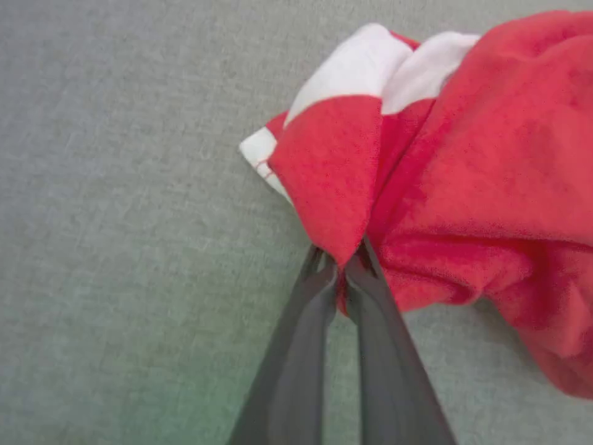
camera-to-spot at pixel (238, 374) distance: 10.6cm
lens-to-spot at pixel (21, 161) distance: 12.2cm
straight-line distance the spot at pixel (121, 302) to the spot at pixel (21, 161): 6.9cm
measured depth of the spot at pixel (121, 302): 11.0cm
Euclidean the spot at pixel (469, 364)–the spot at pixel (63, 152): 17.6cm
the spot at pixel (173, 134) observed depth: 12.7cm
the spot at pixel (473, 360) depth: 10.9cm
